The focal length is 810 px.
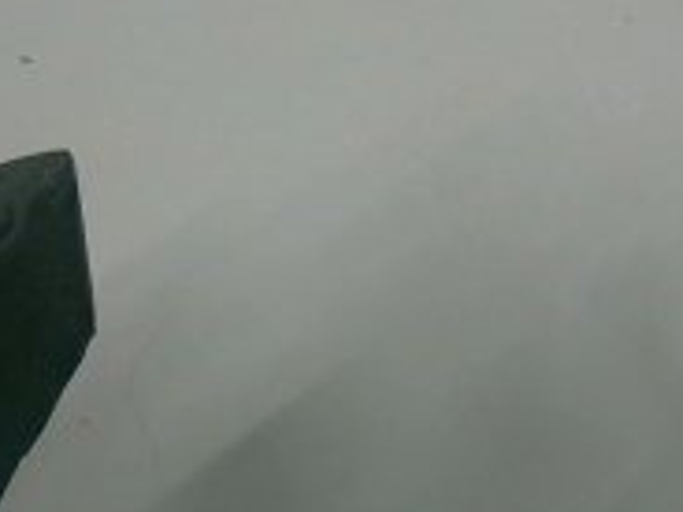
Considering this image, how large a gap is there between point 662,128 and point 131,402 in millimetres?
105

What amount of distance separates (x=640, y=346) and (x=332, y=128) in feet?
0.22

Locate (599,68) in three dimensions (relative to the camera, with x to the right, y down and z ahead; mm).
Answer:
(51, -37, 157)

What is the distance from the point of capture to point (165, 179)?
14.8 cm

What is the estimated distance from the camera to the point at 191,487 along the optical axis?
117 mm

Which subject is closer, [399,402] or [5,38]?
[399,402]

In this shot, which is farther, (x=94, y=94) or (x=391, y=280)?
(x=94, y=94)

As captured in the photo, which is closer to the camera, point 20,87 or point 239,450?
point 239,450

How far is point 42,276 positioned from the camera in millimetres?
88

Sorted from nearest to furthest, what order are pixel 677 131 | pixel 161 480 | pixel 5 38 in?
pixel 161 480 → pixel 677 131 → pixel 5 38

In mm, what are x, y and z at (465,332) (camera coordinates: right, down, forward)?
(20, 12, 128)

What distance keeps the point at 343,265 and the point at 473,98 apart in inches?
1.77

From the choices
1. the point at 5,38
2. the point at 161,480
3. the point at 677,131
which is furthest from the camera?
the point at 5,38

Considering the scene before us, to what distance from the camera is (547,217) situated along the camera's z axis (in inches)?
5.47

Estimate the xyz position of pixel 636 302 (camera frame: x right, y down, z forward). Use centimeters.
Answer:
(4.7, 0.7, 12.9)

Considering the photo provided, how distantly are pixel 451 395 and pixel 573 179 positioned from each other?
0.155ft

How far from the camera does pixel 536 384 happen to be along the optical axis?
12.3 centimetres

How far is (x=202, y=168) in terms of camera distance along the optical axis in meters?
0.15

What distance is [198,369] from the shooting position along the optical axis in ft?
0.42

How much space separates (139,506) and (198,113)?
75 millimetres

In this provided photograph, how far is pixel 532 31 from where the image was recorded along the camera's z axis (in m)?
0.16

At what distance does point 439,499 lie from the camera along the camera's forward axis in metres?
0.11

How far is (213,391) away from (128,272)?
27 millimetres
